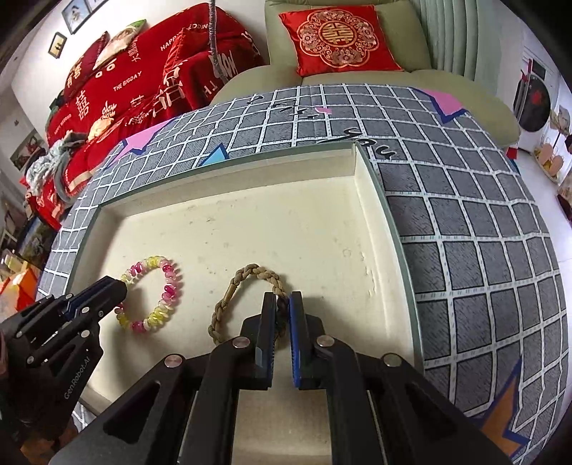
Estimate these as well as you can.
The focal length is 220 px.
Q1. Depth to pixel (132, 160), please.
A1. 29.9 cm

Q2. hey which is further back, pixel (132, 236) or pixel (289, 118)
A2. Pixel (289, 118)

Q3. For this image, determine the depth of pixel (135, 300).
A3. 15.2 cm

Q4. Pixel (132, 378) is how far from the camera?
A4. 11.9 cm

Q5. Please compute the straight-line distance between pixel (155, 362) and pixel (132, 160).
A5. 33.4 cm

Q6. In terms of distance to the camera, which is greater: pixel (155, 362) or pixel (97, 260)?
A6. Pixel (97, 260)

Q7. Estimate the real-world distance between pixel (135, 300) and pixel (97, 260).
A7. 9.6 cm

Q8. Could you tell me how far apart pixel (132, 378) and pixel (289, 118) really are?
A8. 31.8 cm

